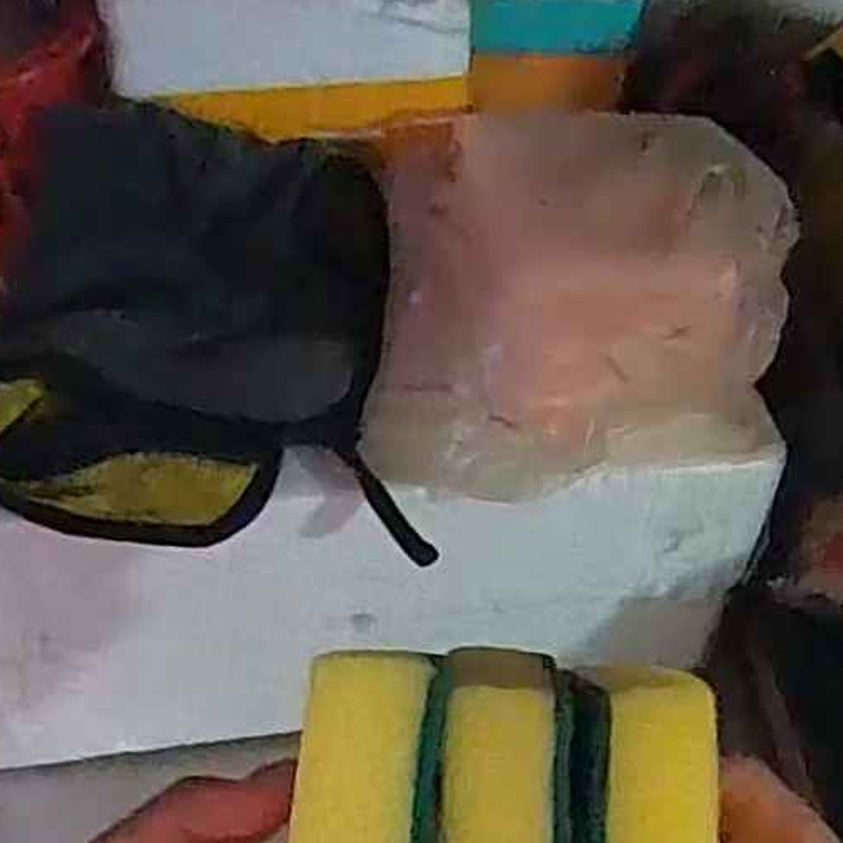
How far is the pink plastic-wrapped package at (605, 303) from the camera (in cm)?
41.6
